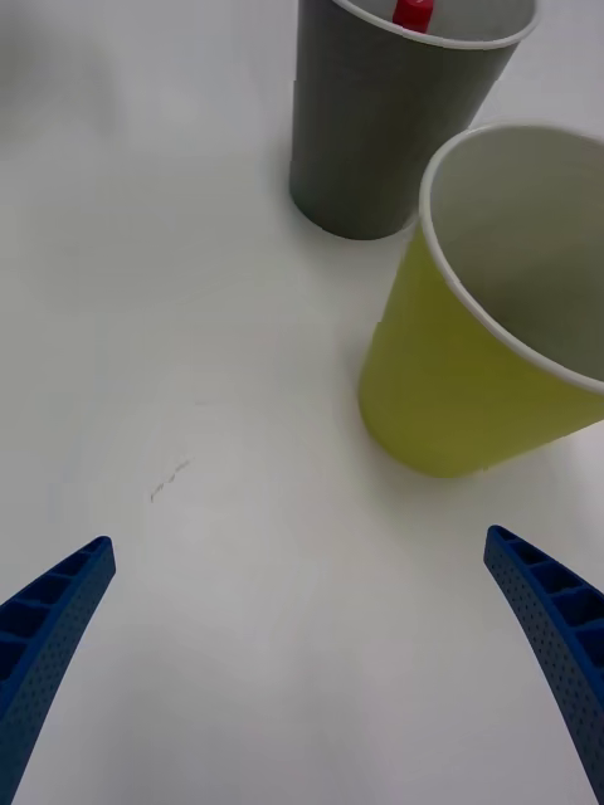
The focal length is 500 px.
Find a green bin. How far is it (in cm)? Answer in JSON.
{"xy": [454, 391], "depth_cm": 31.1}
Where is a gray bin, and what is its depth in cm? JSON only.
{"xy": [365, 138], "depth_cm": 43.8}
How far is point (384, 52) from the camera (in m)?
0.360
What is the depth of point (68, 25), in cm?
62.2
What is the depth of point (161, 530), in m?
0.388
